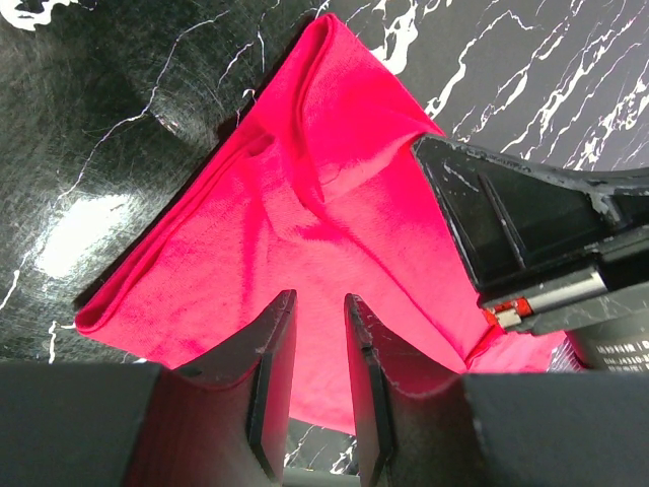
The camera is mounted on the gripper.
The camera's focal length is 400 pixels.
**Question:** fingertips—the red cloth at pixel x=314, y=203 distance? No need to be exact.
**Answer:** I estimate 4 in.

